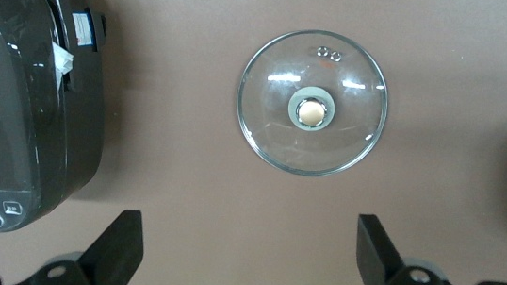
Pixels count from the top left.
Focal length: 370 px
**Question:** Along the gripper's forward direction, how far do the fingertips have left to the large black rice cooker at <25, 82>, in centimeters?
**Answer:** roughly 27.5 cm

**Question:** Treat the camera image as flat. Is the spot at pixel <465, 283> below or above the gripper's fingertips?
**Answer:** below

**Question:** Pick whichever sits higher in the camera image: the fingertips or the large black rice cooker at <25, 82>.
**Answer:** the large black rice cooker at <25, 82>

